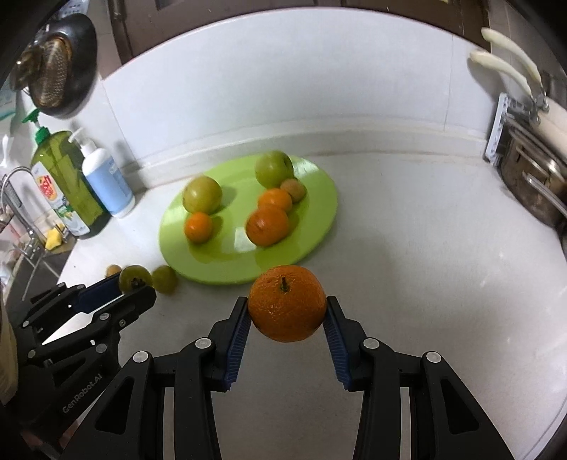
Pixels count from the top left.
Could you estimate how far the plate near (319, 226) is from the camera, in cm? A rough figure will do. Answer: 21 centimetres.
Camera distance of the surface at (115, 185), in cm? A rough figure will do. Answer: 28 centimetres.
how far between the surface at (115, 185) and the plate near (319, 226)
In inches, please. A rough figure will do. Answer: 13 inches.
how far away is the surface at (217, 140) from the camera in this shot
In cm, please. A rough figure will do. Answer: 32 centimetres.
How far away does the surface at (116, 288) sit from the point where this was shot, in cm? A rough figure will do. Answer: 13 centimetres.
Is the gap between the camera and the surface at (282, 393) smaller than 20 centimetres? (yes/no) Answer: Yes.
